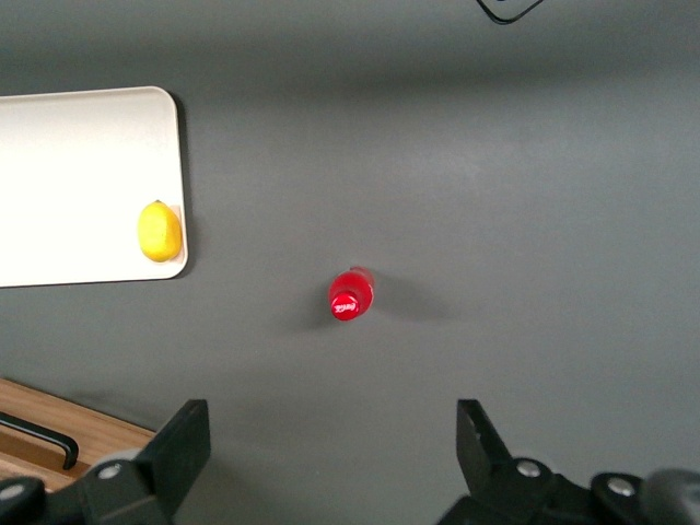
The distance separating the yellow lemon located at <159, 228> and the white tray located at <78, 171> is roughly 166 mm.
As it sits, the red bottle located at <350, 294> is 182 mm tall.
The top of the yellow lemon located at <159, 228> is 46 mm above the table.
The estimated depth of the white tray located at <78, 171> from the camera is 602 mm.
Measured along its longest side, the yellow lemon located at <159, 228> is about 82 mm.
